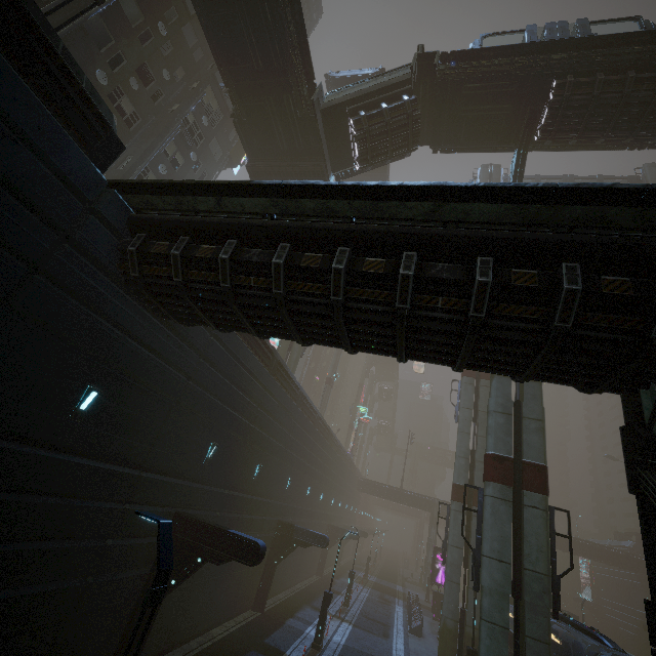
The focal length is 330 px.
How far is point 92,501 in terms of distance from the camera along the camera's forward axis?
8.92 m

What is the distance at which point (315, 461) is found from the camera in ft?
94.6

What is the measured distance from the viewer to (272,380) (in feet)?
60.1

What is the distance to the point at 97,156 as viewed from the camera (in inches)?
320

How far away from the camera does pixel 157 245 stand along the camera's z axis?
8.15m

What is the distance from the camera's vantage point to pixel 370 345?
25.8 ft

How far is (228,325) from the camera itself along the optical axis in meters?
9.39

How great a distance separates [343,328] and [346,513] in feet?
169

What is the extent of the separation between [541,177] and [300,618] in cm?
4735

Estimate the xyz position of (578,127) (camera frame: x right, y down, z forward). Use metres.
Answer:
(13.81, -11.04, 18.08)

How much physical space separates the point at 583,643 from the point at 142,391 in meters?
48.8

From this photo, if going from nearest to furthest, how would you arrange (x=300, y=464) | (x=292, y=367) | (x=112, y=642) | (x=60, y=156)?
(x=60, y=156)
(x=112, y=642)
(x=300, y=464)
(x=292, y=367)

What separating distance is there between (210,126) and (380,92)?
13149mm

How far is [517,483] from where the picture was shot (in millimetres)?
12602

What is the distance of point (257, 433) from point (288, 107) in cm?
1900

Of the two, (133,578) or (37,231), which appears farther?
(133,578)

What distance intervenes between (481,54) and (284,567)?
120ft

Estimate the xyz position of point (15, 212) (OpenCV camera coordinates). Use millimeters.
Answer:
(-6081, -2247, 6391)

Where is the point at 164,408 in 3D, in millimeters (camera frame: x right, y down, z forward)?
(-5553, 2733, 11141)

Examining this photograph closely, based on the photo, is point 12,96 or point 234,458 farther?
point 234,458

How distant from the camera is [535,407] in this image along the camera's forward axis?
14.0m

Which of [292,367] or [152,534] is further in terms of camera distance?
[292,367]

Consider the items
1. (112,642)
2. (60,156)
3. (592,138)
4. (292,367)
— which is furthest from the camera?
(292,367)
